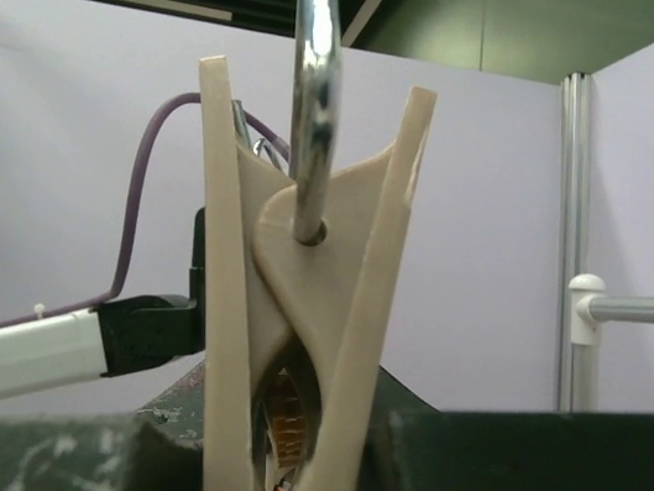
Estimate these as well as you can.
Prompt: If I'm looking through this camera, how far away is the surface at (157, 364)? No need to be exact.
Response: 16 inches

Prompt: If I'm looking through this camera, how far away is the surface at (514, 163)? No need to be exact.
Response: 36 inches

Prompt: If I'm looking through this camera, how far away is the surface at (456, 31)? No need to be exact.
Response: 75 inches

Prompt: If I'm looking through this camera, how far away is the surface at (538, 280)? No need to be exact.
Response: 35 inches

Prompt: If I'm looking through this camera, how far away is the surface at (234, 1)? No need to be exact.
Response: 109 inches

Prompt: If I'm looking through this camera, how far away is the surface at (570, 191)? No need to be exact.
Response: 35 inches

